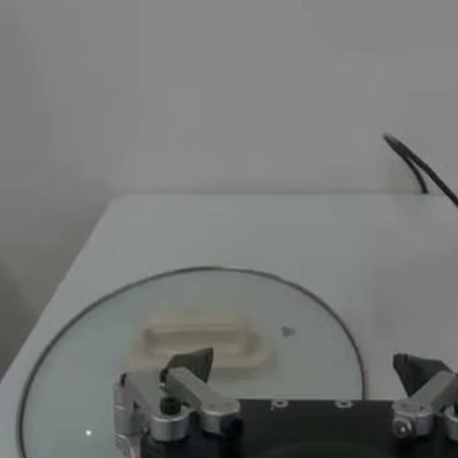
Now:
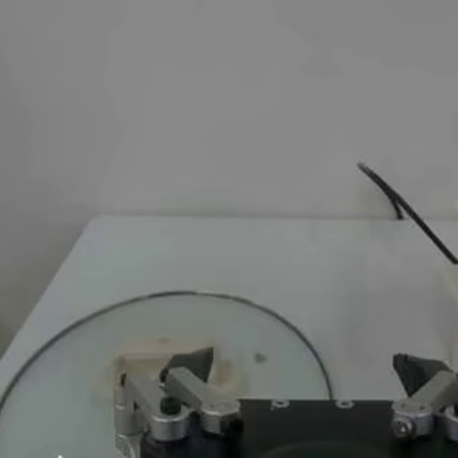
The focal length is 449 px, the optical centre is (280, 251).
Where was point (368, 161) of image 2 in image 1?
[394, 131]
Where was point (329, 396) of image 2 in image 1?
[360, 368]
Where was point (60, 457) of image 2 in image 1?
[89, 433]
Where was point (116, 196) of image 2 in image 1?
[137, 175]
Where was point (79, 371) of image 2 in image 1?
[107, 346]
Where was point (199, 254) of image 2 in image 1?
[222, 231]
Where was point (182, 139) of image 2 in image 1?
[202, 114]
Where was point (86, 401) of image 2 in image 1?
[115, 375]
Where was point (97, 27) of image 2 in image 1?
[114, 0]
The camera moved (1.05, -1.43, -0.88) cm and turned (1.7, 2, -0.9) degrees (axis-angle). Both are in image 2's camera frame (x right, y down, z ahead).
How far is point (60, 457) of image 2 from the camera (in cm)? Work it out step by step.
Same point in image 1: (89, 433)
Lens distortion: small
Corrected for the turn = (89, 433) rotated by (-1.7, -2, 0.9) degrees = (65, 449)
Shift in y = 449 - 457 = -8 px, too small to triangulate
Depth by eye ~ 33.6 cm
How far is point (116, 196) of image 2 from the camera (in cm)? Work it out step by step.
Same point in image 1: (137, 175)
Lens distortion: small
Corrected for the turn = (137, 175) rotated by (-1.7, -2, 0.9) degrees = (121, 185)
Shift in y = 185 - 196 = -11 px
Pixels from centre = 185 - 251 = -66 px
Depth = (focal length * move down - pixels from centre * move ahead) / shift = (449 * (-1.43) - (-66) * (-0.88)) / (-11) = (-642.07 - 58.08) / (-11) = -700.15 / (-11) = 63.6 cm
